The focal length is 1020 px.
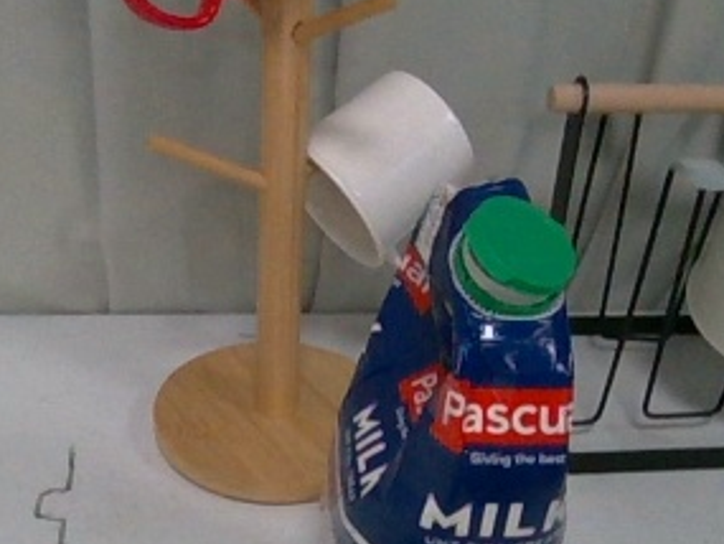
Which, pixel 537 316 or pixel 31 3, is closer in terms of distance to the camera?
pixel 537 316

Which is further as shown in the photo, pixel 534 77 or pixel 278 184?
pixel 534 77

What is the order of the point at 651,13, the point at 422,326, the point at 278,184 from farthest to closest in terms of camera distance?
the point at 651,13 > the point at 278,184 > the point at 422,326

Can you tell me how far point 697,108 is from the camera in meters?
0.495

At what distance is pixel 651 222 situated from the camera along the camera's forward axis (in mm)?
595

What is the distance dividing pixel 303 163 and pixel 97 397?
0.188 m

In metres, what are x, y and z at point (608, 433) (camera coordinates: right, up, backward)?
(0.127, -0.084, -0.539)

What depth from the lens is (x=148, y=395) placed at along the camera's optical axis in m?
0.543

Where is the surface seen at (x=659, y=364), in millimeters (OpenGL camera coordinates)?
(159, -51, -565)

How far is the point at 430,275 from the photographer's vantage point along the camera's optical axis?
0.980ft

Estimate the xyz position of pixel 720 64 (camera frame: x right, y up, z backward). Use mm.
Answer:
(188, 109, -563)

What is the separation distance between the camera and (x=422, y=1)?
19.89 inches

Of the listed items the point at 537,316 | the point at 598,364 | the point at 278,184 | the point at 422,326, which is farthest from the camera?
the point at 598,364

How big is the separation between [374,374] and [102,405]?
0.239m

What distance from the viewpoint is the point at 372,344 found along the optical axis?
0.357 m

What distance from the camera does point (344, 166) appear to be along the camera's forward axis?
45.1 centimetres

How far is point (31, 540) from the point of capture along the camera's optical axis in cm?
44.2

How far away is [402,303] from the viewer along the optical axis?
1.134 ft

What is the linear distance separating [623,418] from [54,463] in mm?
299

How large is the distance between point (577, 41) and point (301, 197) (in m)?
0.189

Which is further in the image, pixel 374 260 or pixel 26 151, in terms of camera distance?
pixel 26 151

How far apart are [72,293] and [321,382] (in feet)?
0.543

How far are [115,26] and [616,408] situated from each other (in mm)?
328
